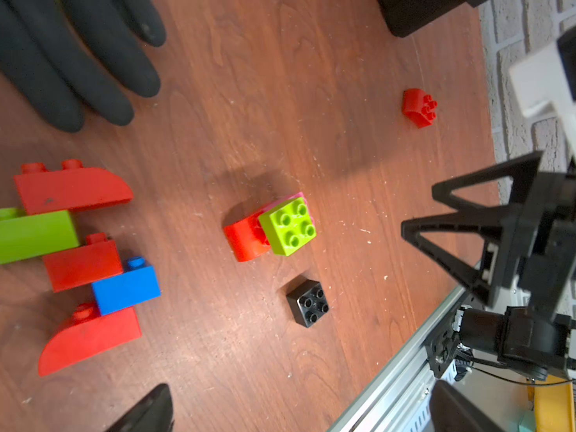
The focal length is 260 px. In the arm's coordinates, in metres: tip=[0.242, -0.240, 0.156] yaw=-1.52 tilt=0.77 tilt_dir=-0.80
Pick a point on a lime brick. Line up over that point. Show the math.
Lime brick: pixel (287, 225)
Going straight down, the gripper lands at: (199, 307)
Error right in the image ≈ 0.044 m
Error up in the image ≈ 0.061 m
Image right, in the arm's axes = (cos(yaw), sin(yaw)) = (cos(-1.52), sin(-1.52)) = (0.051, -0.999)
Image up, in the arm's axes = (-sin(yaw), cos(yaw)) = (0.999, 0.051)
Move = error right × image right + error up × image up = 0.044 × (0.051, -0.999) + 0.061 × (0.999, 0.051) = (0.063, -0.041) m
Target = tip + move = (0.242, -0.240) + (0.063, -0.041) = (0.305, -0.281) m
Distance to move = √(0.063² + (-0.041)²) = 0.075 m
Lined up before moving (within 0.02 m)? 0.075 ≥ 0.02, so no
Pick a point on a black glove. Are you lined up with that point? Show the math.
Black glove: pixel (19, 31)
Going straight down, the gripper lands at: (199, 307)
Error right in the image ≈ -0.095 m
Error up in the image ≈ 0.152 m
Image right, in the arm's axes = (cos(yaw), sin(yaw)) = (cos(-1.52), sin(-1.52)) = (0.051, -0.999)
Image up, in the arm's axes = (-sin(yaw), cos(yaw)) = (0.999, 0.051)
Move = error right × image right + error up × image up = -0.095 × (0.051, -0.999) + 0.152 × (0.999, 0.051) = (0.147, 0.103) m
Target = tip + move = (0.242, -0.240) + (0.147, 0.103) = (0.389, -0.137) m
Distance to move = √(0.147² + 0.103²) = 0.179 m
Lined up (within 0.02 m)? 0.179 ≥ 0.02, so no
